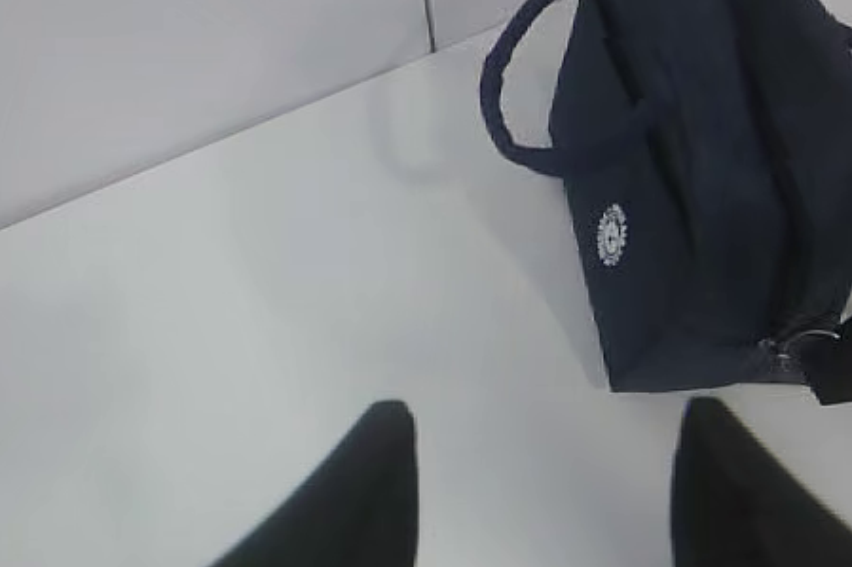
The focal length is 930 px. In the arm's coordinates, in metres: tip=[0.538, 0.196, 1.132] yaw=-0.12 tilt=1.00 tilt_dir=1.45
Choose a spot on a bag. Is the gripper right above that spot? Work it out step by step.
Bag: at (723, 160)
Where the gripper would land: below the picture
Gap right in the picture ≈ 0.079 m
Gap up in the picture ≈ 0.210 m
Picture right, in the arm's axes = (cos(yaw), sin(yaw)) = (cos(-0.12), sin(-0.12)) = (0.993, -0.120)
Picture up, in the arm's axes = (-sin(yaw), cos(yaw)) = (0.120, 0.993)
Move = gap right × picture right + gap up × picture up = 0.079 × (0.993, -0.120) + 0.210 × (0.120, 0.993) = (0.104, 0.199) m
Target = tip + move = (0.538, 0.196) + (0.104, 0.199) = (0.642, 0.395) m
Distance to move = √(0.104² + 0.199²) = 0.225 m
Lined up (within 0.02 m)? 0.225 ≥ 0.02, so no
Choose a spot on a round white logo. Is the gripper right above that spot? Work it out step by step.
Round white logo: at (613, 226)
Where the gripper would land: below the picture
Gap right in the picture ≈ 0.041 m
Gap up in the picture ≈ 0.234 m
Picture right, in the arm's axes = (cos(yaw), sin(yaw)) = (cos(-0.12), sin(-0.12)) = (0.993, -0.120)
Picture up, in the arm's axes = (-sin(yaw), cos(yaw)) = (0.120, 0.993)
Move = gap right × picture right + gap up × picture up = 0.041 × (0.993, -0.120) + 0.234 × (0.120, 0.993) = (0.069, 0.227) m
Target = tip + move = (0.538, 0.196) + (0.069, 0.227) = (0.607, 0.423) m
Distance to move = √(0.069² + 0.227²) = 0.237 m
Lined up (within 0.02 m)? 0.237 ≥ 0.02, so no
